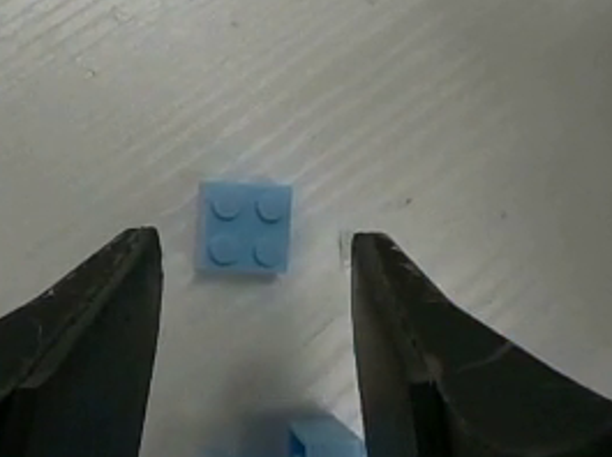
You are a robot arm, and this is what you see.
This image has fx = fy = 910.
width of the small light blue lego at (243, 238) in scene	17 millimetres
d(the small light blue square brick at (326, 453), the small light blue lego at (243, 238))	41 millimetres
